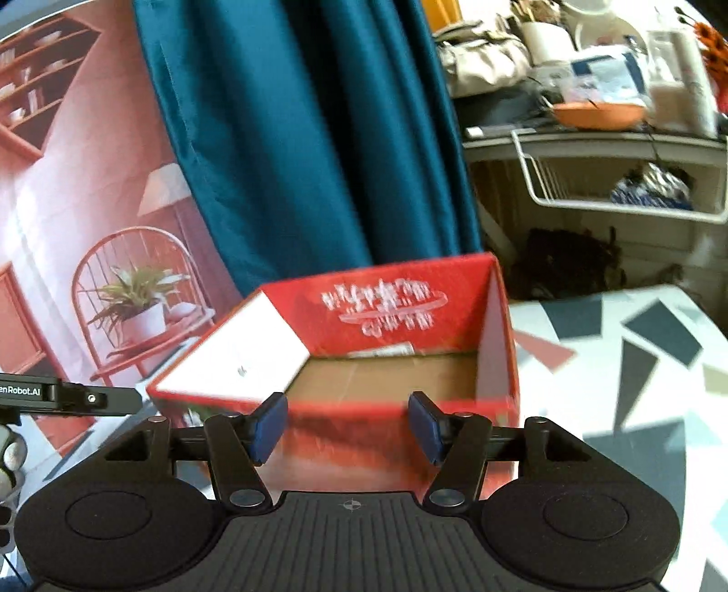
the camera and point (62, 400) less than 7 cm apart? no
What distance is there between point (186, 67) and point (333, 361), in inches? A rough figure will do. 19
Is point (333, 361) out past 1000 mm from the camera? no
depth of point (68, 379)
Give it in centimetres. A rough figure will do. 75
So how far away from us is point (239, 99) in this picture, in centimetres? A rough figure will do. 38
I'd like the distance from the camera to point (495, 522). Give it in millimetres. 45
